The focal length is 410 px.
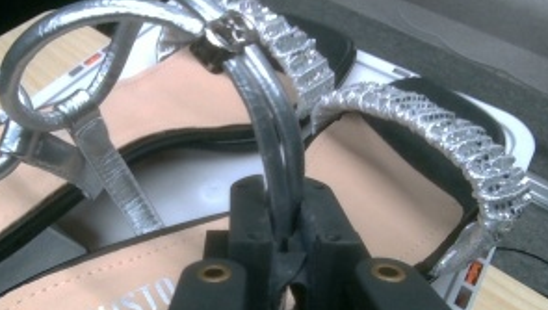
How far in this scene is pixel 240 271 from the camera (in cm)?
6.9

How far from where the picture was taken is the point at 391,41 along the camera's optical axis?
148.0 centimetres

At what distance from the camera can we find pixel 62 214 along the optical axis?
0.454 feet

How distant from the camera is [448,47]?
1471 mm

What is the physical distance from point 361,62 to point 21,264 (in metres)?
0.205

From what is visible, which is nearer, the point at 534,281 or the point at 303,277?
the point at 303,277

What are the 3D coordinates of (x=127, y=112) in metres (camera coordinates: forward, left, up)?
(0.188, 0.070, 0.020)

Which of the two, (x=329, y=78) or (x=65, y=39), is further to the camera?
(x=65, y=39)

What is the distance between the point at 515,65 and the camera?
1.429 meters

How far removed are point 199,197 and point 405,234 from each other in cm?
9.2

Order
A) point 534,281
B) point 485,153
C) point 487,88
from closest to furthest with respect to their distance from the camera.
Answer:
point 485,153 < point 534,281 < point 487,88

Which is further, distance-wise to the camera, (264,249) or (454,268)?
(454,268)

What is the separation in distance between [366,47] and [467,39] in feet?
1.170

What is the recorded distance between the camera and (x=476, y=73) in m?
1.399

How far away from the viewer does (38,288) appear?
9.2cm

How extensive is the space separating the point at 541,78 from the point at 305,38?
1470mm

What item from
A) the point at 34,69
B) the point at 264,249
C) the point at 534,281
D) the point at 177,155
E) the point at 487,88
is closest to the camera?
the point at 264,249

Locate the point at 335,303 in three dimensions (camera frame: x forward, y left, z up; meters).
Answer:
(0.078, -0.012, -0.029)

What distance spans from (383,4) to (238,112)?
5.109 feet

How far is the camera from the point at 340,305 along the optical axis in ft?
0.253

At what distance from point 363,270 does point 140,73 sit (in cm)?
17.8

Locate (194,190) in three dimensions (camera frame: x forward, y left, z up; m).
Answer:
(0.192, 0.039, -0.017)

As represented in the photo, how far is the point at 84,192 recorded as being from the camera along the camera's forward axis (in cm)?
13.4
